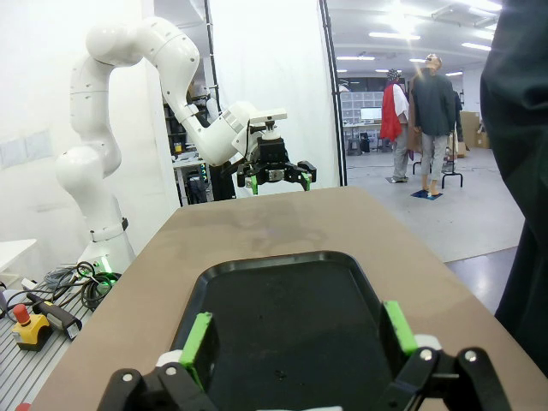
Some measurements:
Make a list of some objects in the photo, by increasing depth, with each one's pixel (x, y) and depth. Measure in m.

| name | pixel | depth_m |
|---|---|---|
| black tray | [296, 331] | 0.366 |
| white table | [182, 168] | 2.961 |
| mannequin | [432, 92] | 3.028 |
| mannequin | [395, 109] | 3.793 |
| red cape | [391, 128] | 3.823 |
| computer monitor | [370, 114] | 5.678 |
| cardboard box | [470, 121] | 6.059 |
| cardboard box | [482, 140] | 6.197 |

